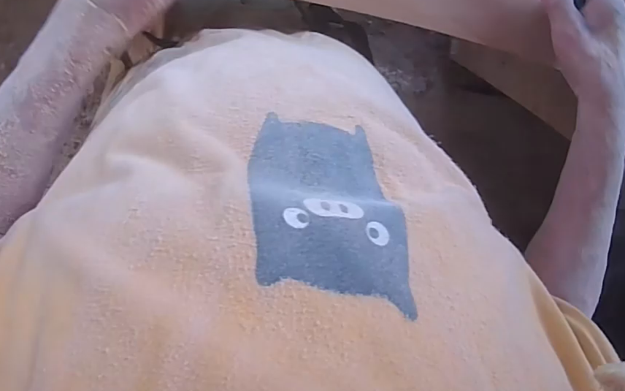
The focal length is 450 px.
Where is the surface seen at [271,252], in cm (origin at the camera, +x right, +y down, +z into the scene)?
(-1.6, 2.2, 17.3)

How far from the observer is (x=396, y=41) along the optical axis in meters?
1.345

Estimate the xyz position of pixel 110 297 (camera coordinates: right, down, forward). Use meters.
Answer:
(-0.072, 0.039, 0.149)

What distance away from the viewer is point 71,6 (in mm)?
261

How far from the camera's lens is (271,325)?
15.7cm

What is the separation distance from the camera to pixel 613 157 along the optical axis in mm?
315

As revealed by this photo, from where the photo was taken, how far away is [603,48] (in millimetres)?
296

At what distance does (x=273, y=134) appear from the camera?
0.231 meters

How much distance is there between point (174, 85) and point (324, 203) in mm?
120

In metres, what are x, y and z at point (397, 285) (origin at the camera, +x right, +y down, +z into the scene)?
(0.036, 0.037, 0.181)

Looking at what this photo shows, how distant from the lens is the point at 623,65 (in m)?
0.294

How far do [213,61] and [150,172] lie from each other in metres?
0.098

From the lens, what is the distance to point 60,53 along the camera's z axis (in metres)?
0.264

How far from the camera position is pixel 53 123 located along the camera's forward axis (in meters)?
0.287
